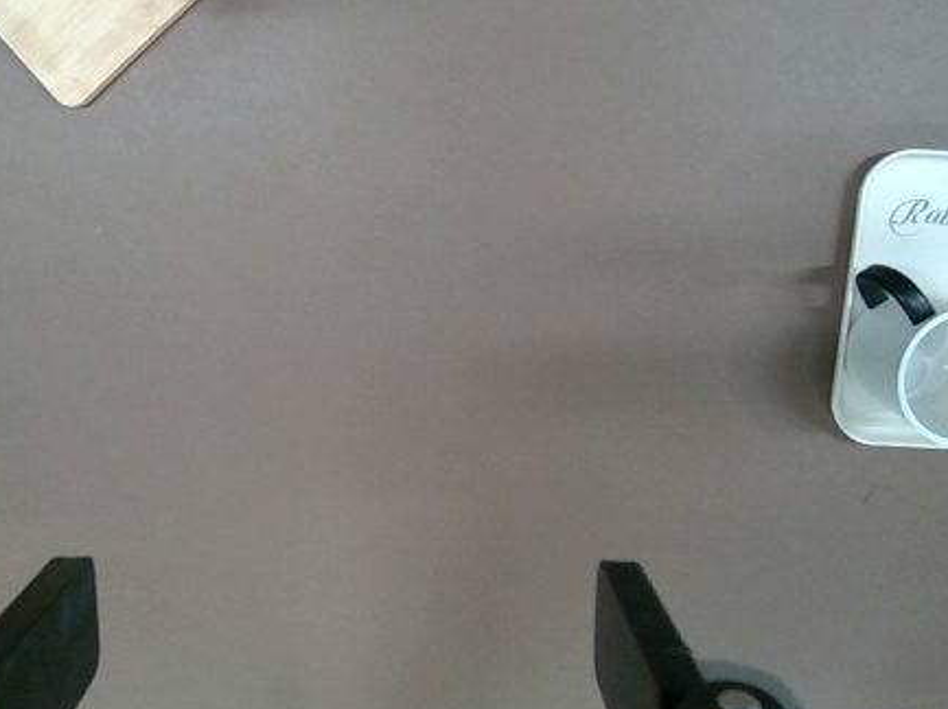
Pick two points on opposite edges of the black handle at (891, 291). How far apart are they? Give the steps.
Physical span ≈ 5.4 cm
Endpoints: (856, 278), (932, 307)
Span in the image = √((932 − 856)² + (307 − 278)²) = 81 px
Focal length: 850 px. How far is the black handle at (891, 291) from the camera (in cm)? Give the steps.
Distance from the camera = focal length × physical span ÷ span in the image = 850 × 5.4 ÷ 81 = 56.7 cm
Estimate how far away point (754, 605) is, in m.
0.67
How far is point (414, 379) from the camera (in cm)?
65.2
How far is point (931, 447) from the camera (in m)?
0.65
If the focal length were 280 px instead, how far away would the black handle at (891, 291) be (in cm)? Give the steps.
Distance from the camera = focal length × physical span ÷ span in the image = 280 × 5.4 ÷ 81 = 18.7 cm
